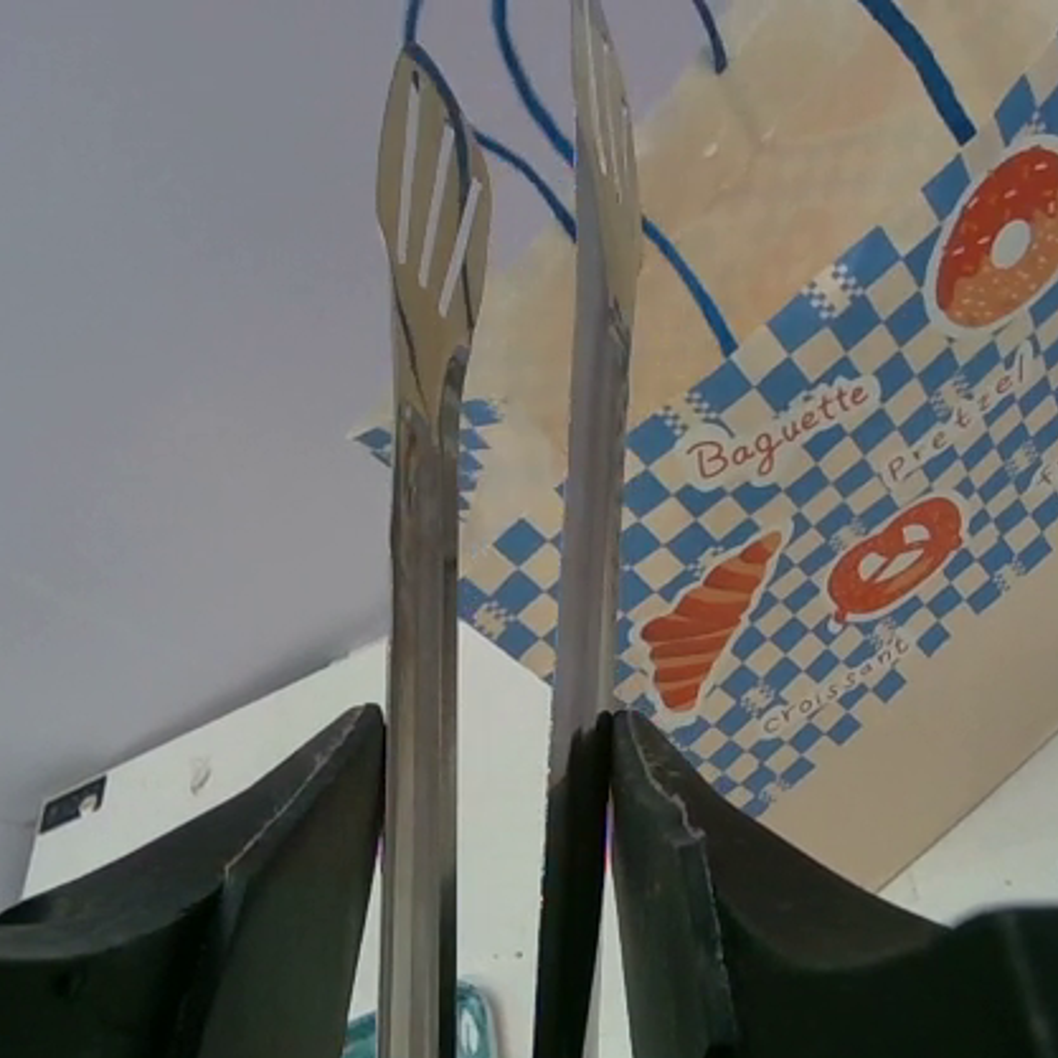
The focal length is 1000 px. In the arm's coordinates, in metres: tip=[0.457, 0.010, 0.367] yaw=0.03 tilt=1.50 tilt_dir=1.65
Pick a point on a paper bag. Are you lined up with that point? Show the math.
Paper bag: pixel (1046, 457)
Where the gripper would land if lowered vertically: (496, 733)
Offset right in the picture ≈ 0.071 m
Offset up in the picture ≈ 0.159 m
Picture right, in the arm's axes = (cos(yaw), sin(yaw)) = (cos(0.03), sin(0.03)) = (1.000, 0.030)
Picture up, in the arm's axes = (-sin(yaw), cos(yaw)) = (-0.030, 1.000)
Move = offset right × picture right + offset up × picture up = 0.071 × (1.000, 0.030) + 0.159 × (-0.030, 1.000) = (0.066, 0.161) m
New position = tip + move = (0.457, 0.010) + (0.066, 0.161) = (0.523, 0.171) m
Distance to move = √(0.066² + 0.161²) = 0.174 m
Lined up (within 0.02 m)? 0.174 ≥ 0.02, so no
